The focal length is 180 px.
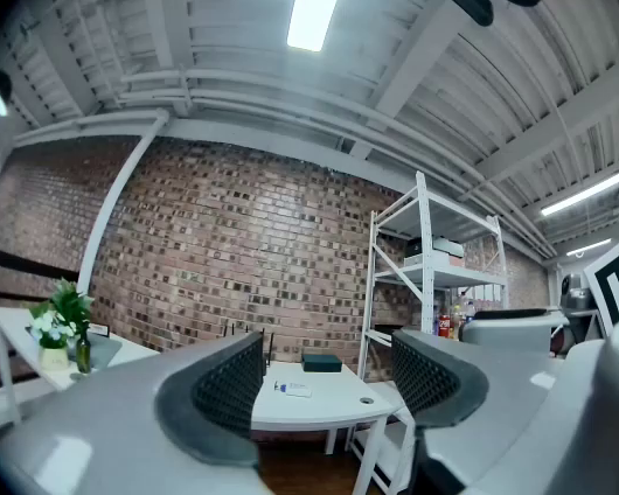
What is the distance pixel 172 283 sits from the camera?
3.397ft

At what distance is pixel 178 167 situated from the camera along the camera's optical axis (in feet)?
4.050

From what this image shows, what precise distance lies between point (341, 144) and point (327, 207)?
3.178ft

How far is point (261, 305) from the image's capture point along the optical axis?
1.120 meters

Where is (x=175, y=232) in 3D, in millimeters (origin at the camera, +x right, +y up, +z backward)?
(-950, 103, -1118)

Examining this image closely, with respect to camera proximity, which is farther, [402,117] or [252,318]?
[402,117]

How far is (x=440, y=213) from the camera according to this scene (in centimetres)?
101.0

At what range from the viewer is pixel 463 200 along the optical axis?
6.203 feet

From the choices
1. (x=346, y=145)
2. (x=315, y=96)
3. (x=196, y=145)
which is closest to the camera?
(x=315, y=96)

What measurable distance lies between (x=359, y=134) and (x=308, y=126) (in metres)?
0.663

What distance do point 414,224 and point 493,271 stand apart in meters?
1.678

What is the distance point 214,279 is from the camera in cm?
110.2

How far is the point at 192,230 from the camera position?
1.149 m

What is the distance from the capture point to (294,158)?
1.467 m

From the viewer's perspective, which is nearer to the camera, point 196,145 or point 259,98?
point 259,98

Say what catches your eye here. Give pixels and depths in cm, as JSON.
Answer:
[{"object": "bottle", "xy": [292, 389], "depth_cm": 64.8}]

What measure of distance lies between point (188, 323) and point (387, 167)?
2.245 meters

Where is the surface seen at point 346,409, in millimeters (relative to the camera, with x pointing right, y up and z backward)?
(130, -662, -555)
